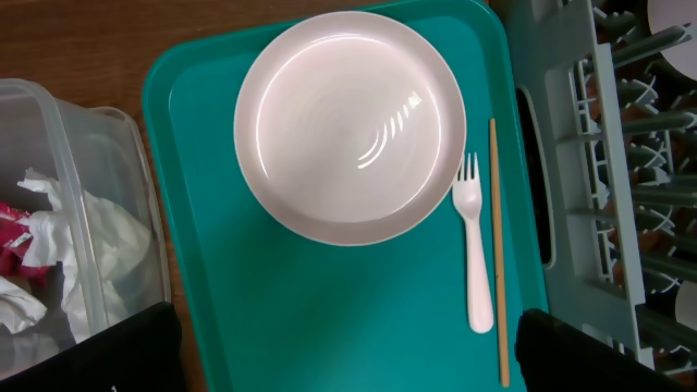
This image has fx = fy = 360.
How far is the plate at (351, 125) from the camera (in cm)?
29.1
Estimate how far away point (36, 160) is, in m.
0.300
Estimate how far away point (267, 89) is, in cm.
28.9
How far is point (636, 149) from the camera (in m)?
0.285
